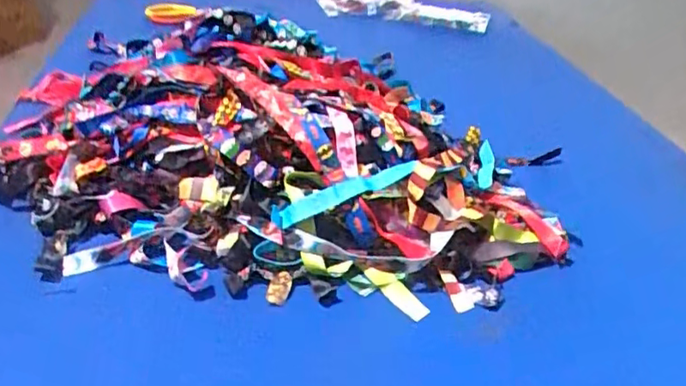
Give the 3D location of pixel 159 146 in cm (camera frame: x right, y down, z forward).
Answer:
(-19.4, -4.9, 62.2)

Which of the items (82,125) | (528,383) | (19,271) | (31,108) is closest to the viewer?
(528,383)

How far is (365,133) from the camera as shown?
2.043 feet

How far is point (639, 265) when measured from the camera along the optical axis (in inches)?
24.58

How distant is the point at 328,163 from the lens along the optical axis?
59.4cm

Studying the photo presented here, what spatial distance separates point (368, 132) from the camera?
627 mm

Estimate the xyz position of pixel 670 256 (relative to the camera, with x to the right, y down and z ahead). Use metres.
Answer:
(0.351, 0.068, 0.630)

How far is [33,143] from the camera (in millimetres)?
666

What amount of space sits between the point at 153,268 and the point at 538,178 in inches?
20.01

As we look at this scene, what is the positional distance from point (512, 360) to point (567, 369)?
46 millimetres

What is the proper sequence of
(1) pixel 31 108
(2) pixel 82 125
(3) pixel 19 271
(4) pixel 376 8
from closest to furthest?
(3) pixel 19 271, (2) pixel 82 125, (1) pixel 31 108, (4) pixel 376 8

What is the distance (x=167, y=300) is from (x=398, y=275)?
0.224 meters

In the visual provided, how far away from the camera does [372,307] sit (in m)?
0.569

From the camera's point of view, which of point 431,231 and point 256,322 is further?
point 431,231

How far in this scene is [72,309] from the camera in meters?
0.546

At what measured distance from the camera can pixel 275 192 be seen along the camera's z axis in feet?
1.942

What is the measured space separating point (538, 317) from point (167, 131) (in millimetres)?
422

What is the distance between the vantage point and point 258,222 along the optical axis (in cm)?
59.8

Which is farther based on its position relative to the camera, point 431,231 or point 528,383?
point 431,231

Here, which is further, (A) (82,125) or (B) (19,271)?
(A) (82,125)

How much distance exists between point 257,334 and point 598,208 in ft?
1.514

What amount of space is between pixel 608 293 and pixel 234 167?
394 mm

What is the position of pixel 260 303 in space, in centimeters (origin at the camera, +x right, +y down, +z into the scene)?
(-7.9, 10.5, 56.0)
